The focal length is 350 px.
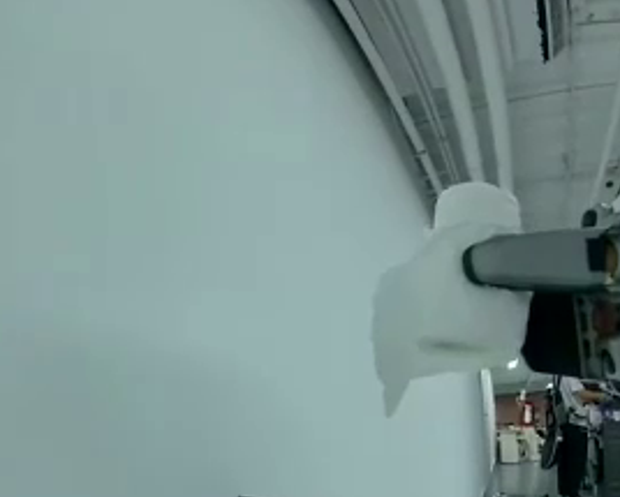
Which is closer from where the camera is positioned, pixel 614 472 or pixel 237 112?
pixel 237 112

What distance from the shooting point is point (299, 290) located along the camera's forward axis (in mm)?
617

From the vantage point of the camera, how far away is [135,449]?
0.858ft

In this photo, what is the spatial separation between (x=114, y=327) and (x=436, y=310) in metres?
0.275

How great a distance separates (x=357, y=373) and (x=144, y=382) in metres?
0.540

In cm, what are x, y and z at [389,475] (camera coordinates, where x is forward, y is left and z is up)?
(77.0, -21.8, -58.5)

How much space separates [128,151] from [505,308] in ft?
1.280

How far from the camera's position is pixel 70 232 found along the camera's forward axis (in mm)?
291

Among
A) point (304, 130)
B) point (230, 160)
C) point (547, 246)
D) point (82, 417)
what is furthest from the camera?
point (304, 130)

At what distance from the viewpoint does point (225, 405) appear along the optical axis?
37.9 centimetres

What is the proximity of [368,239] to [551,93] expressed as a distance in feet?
5.577

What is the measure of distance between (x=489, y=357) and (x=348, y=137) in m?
1.001

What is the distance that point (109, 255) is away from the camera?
12.57 inches

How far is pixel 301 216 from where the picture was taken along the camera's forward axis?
70.1 centimetres

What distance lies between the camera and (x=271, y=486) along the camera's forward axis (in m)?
0.395

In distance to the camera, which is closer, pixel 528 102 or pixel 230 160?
pixel 230 160

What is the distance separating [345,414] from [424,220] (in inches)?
63.55

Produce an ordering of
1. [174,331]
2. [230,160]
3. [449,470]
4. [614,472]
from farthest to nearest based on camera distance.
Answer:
[614,472] → [449,470] → [230,160] → [174,331]

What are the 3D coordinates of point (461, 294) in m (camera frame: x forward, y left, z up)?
(0.194, -0.088, -0.023)

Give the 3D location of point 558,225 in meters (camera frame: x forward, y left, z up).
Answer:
(2.938, -2.247, 0.356)

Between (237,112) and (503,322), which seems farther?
(237,112)

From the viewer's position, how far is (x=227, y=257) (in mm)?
474

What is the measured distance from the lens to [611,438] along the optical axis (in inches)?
96.12
